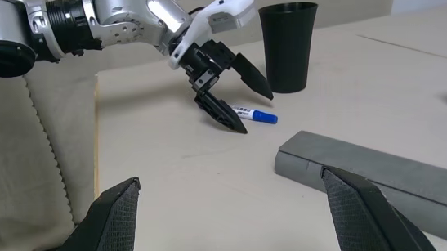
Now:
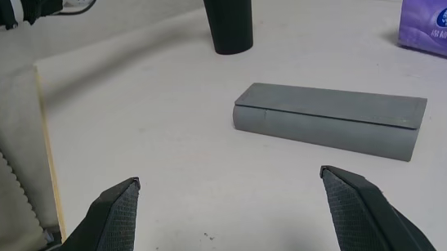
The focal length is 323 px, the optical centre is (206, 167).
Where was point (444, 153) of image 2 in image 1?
out of view
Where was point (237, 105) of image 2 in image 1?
[281, 151]
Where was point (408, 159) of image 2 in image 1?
out of view
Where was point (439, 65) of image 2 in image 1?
out of view
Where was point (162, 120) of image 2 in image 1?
[205, 151]
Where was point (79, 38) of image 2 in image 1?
[140, 51]
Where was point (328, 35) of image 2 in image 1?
[384, 88]
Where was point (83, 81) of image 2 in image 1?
[138, 98]
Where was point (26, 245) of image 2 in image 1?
[56, 237]
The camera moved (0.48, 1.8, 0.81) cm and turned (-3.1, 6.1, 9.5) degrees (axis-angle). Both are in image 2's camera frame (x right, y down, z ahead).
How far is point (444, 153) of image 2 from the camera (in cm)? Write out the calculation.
Match in image 1: out of view, so can't triangulate
Depth ≈ 23.8 cm
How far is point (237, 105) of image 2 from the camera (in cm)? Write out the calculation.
Match in image 1: (281, 151)
Lens distortion: small
With the camera's turn undone = (281, 151) rotated by (3.1, -6.1, -9.5) degrees = (241, 125)
Disparity in y = 125 - 105 = 20 px
Pixels from centre = 125 - 167 = -42 px
Depth = (focal length · move down - pixels from centre · move ahead) / disparity = (323 · 1.8 - (-42) · 0.81) / 20 = (581.4 - (-34.02)) / 20 = 615.42 / 20 = 30.8 cm
